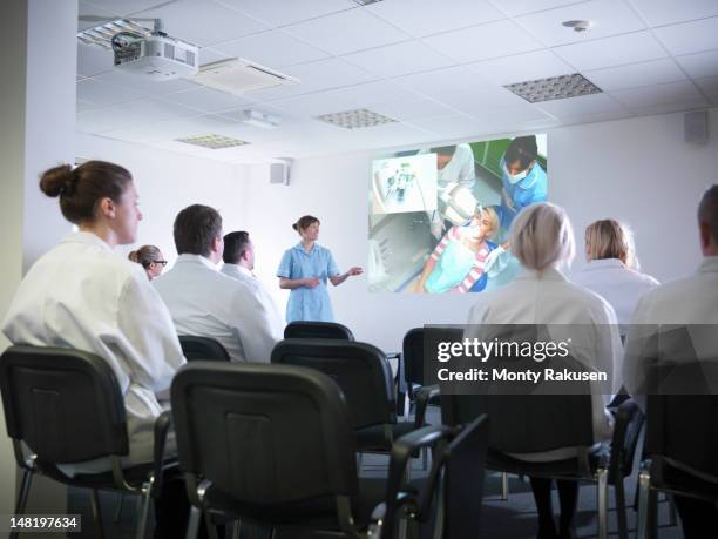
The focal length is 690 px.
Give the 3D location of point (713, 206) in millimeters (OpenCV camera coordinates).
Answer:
(980, -175, 1905)

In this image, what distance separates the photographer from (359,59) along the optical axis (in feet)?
15.7

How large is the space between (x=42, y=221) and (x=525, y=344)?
1.87 metres

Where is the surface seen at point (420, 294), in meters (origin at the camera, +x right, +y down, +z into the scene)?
(0.66, 0.26, 7.36)

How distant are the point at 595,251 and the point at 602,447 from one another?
4.57ft

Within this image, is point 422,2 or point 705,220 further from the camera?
point 422,2

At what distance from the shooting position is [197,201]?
8320mm

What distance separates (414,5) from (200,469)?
307 cm

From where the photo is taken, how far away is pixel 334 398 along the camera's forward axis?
137cm

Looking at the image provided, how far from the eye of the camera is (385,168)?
25.2 feet

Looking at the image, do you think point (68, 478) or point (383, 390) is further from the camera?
point (383, 390)

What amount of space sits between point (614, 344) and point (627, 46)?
295 centimetres

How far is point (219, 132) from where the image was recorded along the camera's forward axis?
23.2 feet

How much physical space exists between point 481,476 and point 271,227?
6.76 m

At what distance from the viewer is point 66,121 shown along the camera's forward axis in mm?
2770

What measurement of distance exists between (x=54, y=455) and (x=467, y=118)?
5.14m

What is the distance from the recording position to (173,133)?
714 centimetres

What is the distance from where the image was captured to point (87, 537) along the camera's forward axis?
2787 millimetres

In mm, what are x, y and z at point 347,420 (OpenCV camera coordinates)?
(-22, 303, 1380)

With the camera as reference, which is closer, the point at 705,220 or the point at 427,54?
the point at 705,220

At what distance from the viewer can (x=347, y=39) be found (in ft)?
14.5

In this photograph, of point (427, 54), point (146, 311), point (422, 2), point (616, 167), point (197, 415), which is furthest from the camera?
point (616, 167)

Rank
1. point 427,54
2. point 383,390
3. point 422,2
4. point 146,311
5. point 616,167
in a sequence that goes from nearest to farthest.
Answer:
1. point 146,311
2. point 383,390
3. point 422,2
4. point 427,54
5. point 616,167
